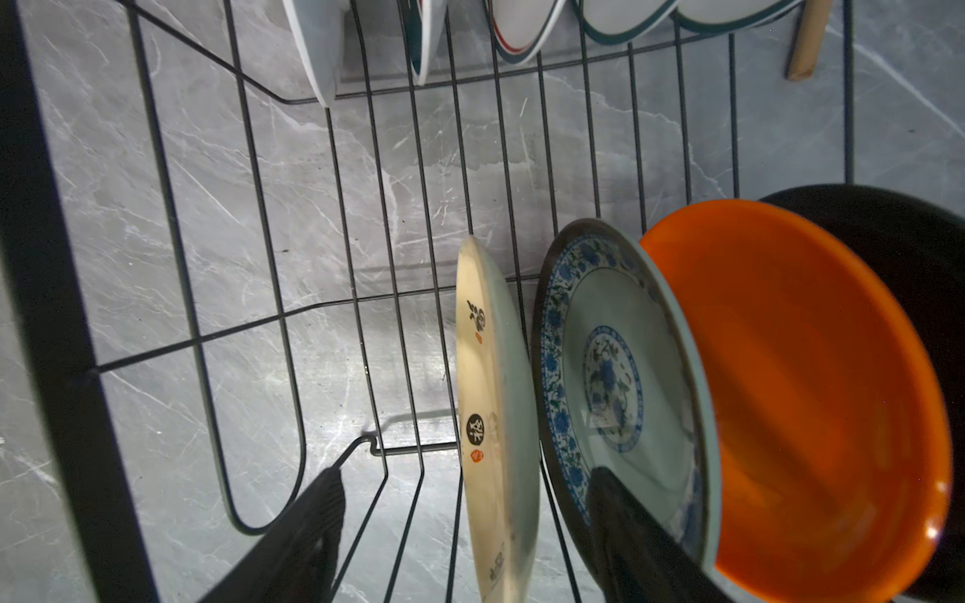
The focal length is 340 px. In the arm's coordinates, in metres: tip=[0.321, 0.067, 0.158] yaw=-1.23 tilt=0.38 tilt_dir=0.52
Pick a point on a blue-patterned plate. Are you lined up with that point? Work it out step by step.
Blue-patterned plate: pixel (624, 413)
Spot straight below the gripper: (482, 347)
Gap right in the picture ≈ 0.065 m
Gap up in the picture ≈ -0.004 m
Picture right, in the arm's axes = (cos(yaw), sin(yaw)) = (cos(-1.23), sin(-1.23)) = (0.334, -0.942)
Picture up, in the arm's axes = (-sin(yaw), cos(yaw)) = (0.942, 0.334)
Move = gap right * picture right + gap up * picture up = 0.065 * (0.334, -0.942) + (-0.004) * (0.942, 0.334) = (0.018, -0.063) m
Goal = tip + move = (0.321, 0.067) + (0.018, -0.063) = (0.339, 0.004) m
Length of the move = sqrt(0.018^2 + (-0.063)^2) = 0.066 m
Lined up (within 0.02 m)? 0.066 >= 0.02, so no
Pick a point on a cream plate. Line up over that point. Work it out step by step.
Cream plate: pixel (504, 440)
Spot straight below the gripper: (482, 347)
Gap right in the picture ≈ 0.010 m
Gap up in the picture ≈ 0.011 m, ignoring height (the point only appears below the landing spot because of the viewpoint)
Picture right, in the arm's axes = (cos(yaw), sin(yaw)) = (cos(-1.23), sin(-1.23)) = (0.334, -0.942)
Picture up, in the arm's axes = (-sin(yaw), cos(yaw)) = (0.942, 0.334)
Move = gap right * picture right + gap up * picture up = 0.010 * (0.334, -0.942) + 0.011 * (0.942, 0.334) = (0.014, -0.006) m
Goal = tip + move = (0.321, 0.067) + (0.014, -0.006) = (0.335, 0.061) m
Length of the move = sqrt(0.014^2 + (-0.006)^2) = 0.015 m
Lined up before moving (within 0.02 m)? 0.015 < 0.02, so yes
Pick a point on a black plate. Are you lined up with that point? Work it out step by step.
Black plate: pixel (856, 212)
Spot straight below the gripper: (482, 347)
Gap right in the picture ≈ 0.136 m
Gap up in the picture ≈ 0.074 m
Picture right, in the arm's axes = (cos(yaw), sin(yaw)) = (cos(-1.23), sin(-1.23)) = (0.334, -0.942)
Picture up, in the arm's axes = (-sin(yaw), cos(yaw)) = (0.942, 0.334)
Move = gap right * picture right + gap up * picture up = 0.136 * (0.334, -0.942) + 0.074 * (0.942, 0.334) = (0.115, -0.103) m
Goal = tip + move = (0.321, 0.067) + (0.115, -0.103) = (0.436, -0.036) m
Length of the move = sqrt(0.115^2 + (-0.103)^2) = 0.154 m
Lined up (within 0.02 m)? 0.154 >= 0.02, so no
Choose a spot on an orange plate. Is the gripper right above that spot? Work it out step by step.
Orange plate: pixel (829, 409)
Spot straight below the gripper: (482, 347)
Gap right in the picture ≈ 0.120 m
Gap up in the picture ≈ 0.012 m, ignoring height (the point only appears below the landing spot because of the viewpoint)
Picture right, in the arm's axes = (cos(yaw), sin(yaw)) = (cos(-1.23), sin(-1.23)) = (0.334, -0.942)
Picture up, in the arm's axes = (-sin(yaw), cos(yaw)) = (0.942, 0.334)
Move = gap right * picture right + gap up * picture up = 0.120 * (0.334, -0.942) + 0.012 * (0.942, 0.334) = (0.051, -0.109) m
Goal = tip + move = (0.321, 0.067) + (0.051, -0.109) = (0.372, -0.042) m
Length of the move = sqrt(0.051^2 + (-0.109)^2) = 0.120 m
Lined up (within 0.02 m)? 0.120 >= 0.02, so no
